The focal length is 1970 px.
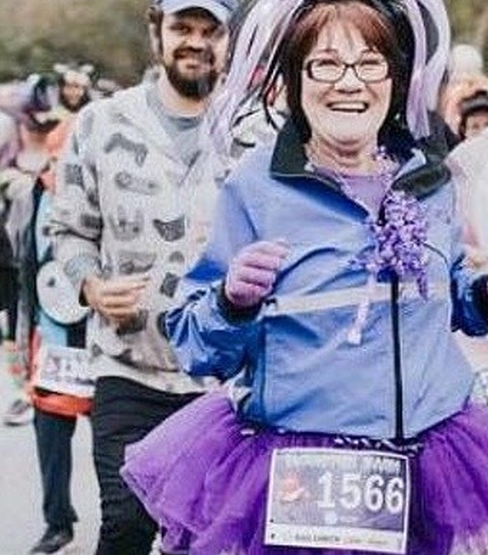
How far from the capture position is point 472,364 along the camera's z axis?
16.1 ft

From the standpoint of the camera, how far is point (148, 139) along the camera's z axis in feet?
15.1

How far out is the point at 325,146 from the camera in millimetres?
3419

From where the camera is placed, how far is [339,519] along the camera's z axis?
3.23 m

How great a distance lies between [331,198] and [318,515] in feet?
1.78

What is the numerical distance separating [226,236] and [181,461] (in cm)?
42

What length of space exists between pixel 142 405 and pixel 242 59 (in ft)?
3.96

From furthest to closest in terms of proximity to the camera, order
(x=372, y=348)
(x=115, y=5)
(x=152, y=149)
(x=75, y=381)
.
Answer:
(x=115, y=5) > (x=75, y=381) > (x=152, y=149) > (x=372, y=348)

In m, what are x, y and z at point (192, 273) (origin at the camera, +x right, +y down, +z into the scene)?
(-0.09, -0.01, 3.45)

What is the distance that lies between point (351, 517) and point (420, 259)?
450 millimetres

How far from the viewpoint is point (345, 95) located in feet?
11.1

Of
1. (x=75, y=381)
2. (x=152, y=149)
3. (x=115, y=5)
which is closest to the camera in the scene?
(x=152, y=149)

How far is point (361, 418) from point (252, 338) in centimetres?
23

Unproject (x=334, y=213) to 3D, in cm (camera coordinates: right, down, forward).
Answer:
(15, -11, 336)

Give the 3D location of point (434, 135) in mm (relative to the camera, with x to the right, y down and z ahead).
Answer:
(350, -261, 3627)

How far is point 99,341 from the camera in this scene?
4608 mm

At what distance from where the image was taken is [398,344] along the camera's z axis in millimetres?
3284

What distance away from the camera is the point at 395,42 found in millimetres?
3479

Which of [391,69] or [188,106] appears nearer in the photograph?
[391,69]

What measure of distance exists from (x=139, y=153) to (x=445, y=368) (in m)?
1.43

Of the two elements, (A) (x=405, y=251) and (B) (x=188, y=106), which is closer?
(A) (x=405, y=251)

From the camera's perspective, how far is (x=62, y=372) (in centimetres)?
648
